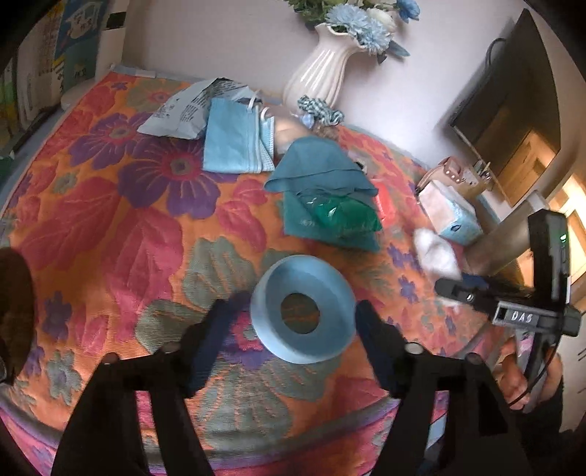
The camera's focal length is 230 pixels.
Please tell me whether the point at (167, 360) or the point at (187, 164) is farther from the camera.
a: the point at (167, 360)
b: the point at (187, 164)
b
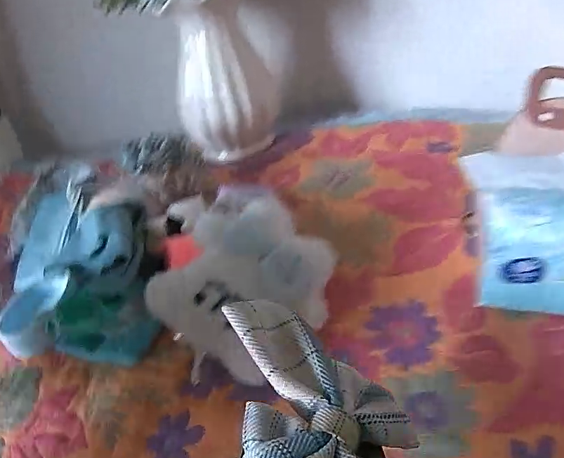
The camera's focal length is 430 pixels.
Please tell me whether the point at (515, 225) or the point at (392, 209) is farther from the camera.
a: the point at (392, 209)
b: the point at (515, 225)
a
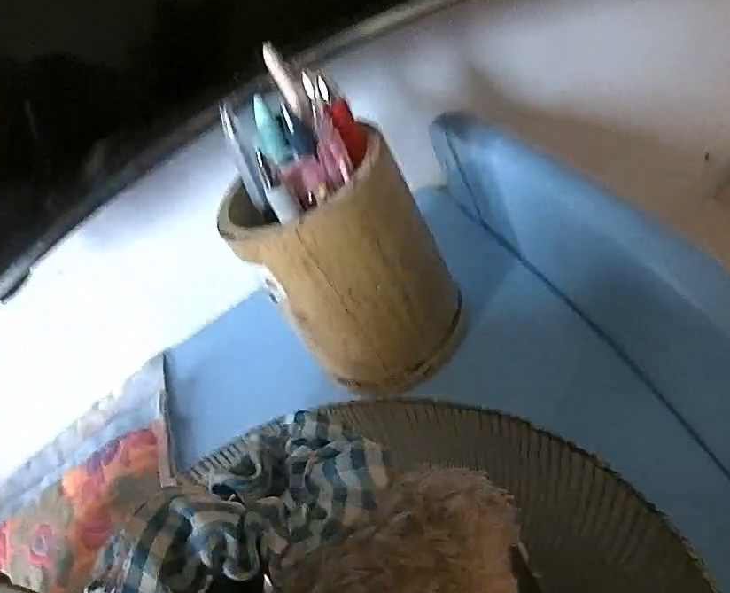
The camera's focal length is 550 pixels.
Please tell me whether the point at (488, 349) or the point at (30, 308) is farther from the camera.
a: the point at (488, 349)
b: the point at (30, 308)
b
